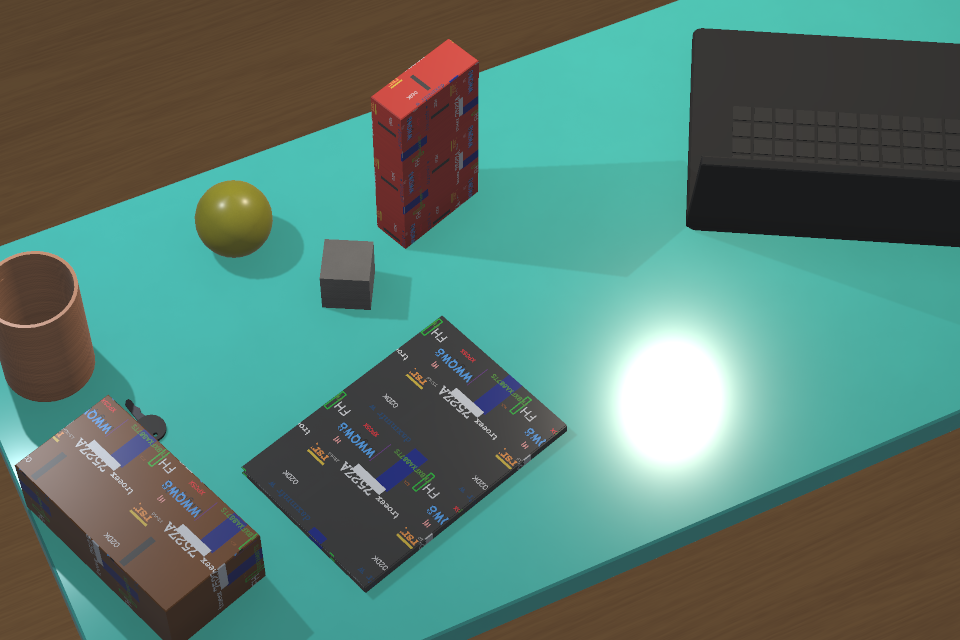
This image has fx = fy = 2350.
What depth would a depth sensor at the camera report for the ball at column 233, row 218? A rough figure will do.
2.0 meters.
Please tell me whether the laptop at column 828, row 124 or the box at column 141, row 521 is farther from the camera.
The laptop.
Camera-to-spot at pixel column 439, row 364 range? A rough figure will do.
2.0 meters.
